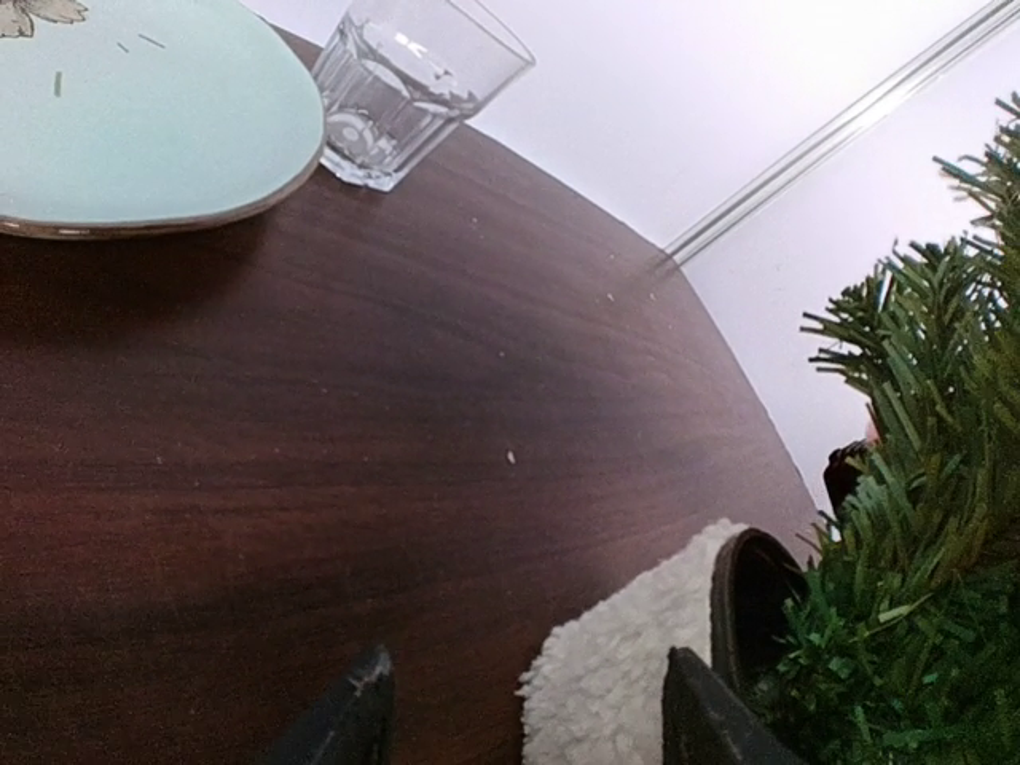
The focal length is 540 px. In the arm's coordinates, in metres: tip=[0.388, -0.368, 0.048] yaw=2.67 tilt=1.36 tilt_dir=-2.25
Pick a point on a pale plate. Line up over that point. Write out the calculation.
Pale plate: at (156, 115)
Where the gripper would land: (414, 708)
Gap right in the image ~ -0.149 m
Gap up in the image ~ 0.126 m
Image right, in the arm's axes = (cos(yaw), sin(yaw)) = (cos(2.67), sin(2.67)) = (-0.891, 0.454)
Image up, in the arm's axes = (-sin(yaw), cos(yaw)) = (-0.454, -0.891)
Move = gap right * image right + gap up * image up = -0.149 * (-0.891, 0.454) + 0.126 * (-0.454, -0.891) = (0.076, -0.180) m
Goal = tip + move = (0.388, -0.368) + (0.076, -0.180) = (0.464, -0.548) m
Distance to move = sqrt(0.076**2 + (-0.180)**2) = 0.195 m
Lined up to begin with (within 0.02 m)? 0.195 >= 0.02, so no
